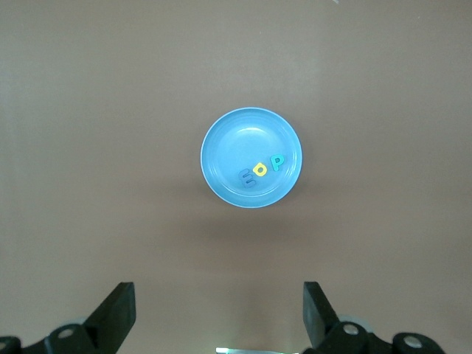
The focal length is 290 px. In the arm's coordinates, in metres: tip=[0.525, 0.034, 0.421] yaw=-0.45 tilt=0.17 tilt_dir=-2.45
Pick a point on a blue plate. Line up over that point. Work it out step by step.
Blue plate: pixel (221, 140)
Where the gripper would land: (247, 160)
Error right in the picture ≈ -0.051 m
Error up in the picture ≈ 0.041 m
Picture right, in the arm's axes = (cos(yaw), sin(yaw)) = (cos(-0.45), sin(-0.45)) = (0.900, -0.435)
Picture up, in the arm's axes = (-sin(yaw), cos(yaw)) = (0.435, 0.900)
Move = error right × picture right + error up × picture up = -0.051 × (0.900, -0.435) + 0.041 × (0.435, 0.900) = (-0.028, 0.059) m
Target = tip + move = (0.525, 0.034) + (-0.028, 0.059) = (0.497, 0.093) m
Distance to move = √((-0.028)² + 0.059²) = 0.065 m
Already lined up (within 0.02 m)? 0.065 ≥ 0.02, so no
